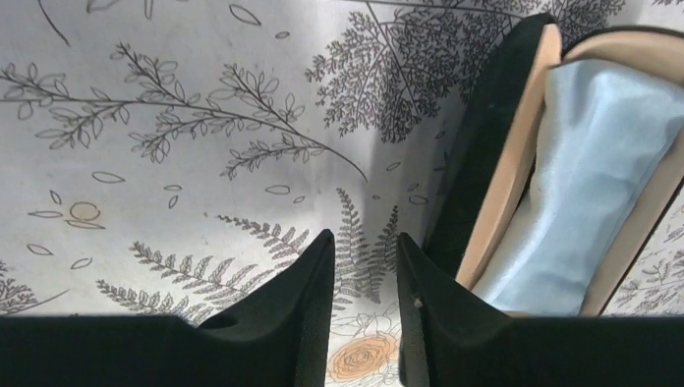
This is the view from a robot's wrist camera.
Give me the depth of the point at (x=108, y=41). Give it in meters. About 0.108 m
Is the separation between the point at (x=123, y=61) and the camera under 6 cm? No
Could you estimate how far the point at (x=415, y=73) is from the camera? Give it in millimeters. About 139 mm
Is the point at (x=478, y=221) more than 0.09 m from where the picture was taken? Yes
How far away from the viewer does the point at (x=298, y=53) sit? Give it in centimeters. About 12.3 cm
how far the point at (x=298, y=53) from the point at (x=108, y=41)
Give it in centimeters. About 4.8 cm
